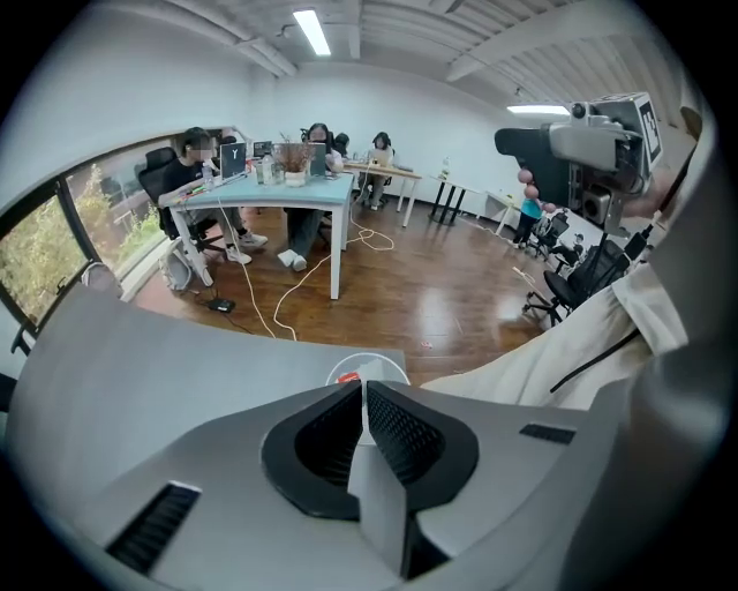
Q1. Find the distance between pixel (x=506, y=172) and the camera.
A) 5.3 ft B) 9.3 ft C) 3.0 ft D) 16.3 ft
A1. B

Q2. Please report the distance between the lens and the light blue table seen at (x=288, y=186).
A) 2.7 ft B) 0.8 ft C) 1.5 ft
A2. A

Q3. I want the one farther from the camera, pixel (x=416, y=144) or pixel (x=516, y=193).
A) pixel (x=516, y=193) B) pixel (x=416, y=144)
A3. A

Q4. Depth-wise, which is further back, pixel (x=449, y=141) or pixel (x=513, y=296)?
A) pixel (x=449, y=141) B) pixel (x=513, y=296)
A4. A

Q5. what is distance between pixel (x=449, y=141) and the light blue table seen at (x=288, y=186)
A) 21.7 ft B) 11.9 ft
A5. B

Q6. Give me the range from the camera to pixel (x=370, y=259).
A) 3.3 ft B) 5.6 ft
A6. B

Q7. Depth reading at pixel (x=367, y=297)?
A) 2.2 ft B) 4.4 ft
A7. B

